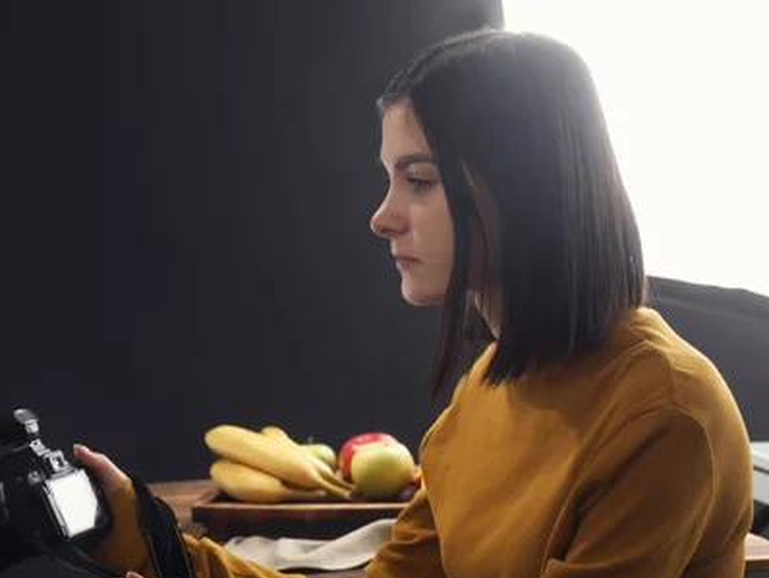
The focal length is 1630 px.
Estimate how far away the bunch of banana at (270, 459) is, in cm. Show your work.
Edges: (211, 468), (352, 490)
Actual size ≈ 20.5 cm
Size in the image = sqrt((352 - 211)^2 + (490 - 468)^2) = 143 px
Depth = focal length * actual size / size in the image = 1630 * 20.5 / 143 = 233.7 cm
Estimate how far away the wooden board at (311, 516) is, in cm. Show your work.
Edges: (192, 508), (396, 517)
Actual size ≈ 28.0 cm
Size in the image = sqrt((396 - 192)^2 + (517 - 508)^2) = 204 px
Depth = focal length * actual size / size in the image = 1630 * 28.0 / 204 = 223.7 cm
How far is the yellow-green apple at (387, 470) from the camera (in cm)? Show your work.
Edges: (350, 469), (417, 469)
Actual size ≈ 9.4 cm
Size in the image = 417 - 350 = 67 px
Depth = focal length * actual size / size in the image = 1630 * 9.4 / 67 = 228.7 cm
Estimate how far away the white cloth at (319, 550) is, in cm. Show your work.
Edges: (224, 547), (393, 525)
Actual size ≈ 22.0 cm
Size in the image = sqrt((393 - 224)^2 + (547 - 525)^2) = 170 px
Depth = focal length * actual size / size in the image = 1630 * 22.0 / 170 = 210.9 cm
